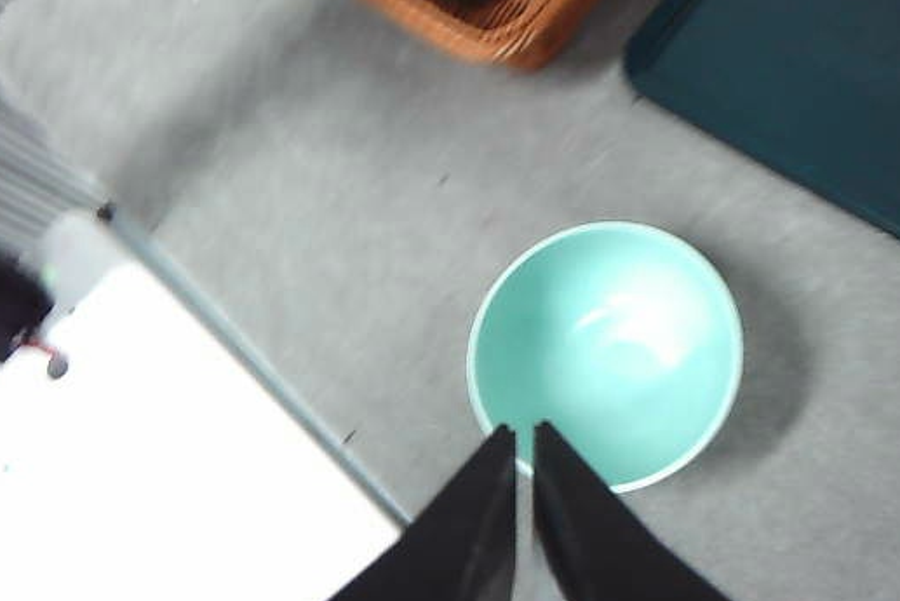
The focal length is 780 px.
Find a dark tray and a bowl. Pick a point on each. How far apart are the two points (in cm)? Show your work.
Dark tray: at (867, 46), depth ≈ 40.7 cm
Bowl: at (608, 331), depth ≈ 39.7 cm
Offset in the image plane ≈ 19.9 cm
Depth offset = 40.7 - 39.7 = 1.0 cm
Straight-line distance = √(offset in the image plane² + depth offset²) = √(19.9² + 1.0²) = 19.9 cm
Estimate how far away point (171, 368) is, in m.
0.481
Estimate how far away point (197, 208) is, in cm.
52.6
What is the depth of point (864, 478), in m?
0.336
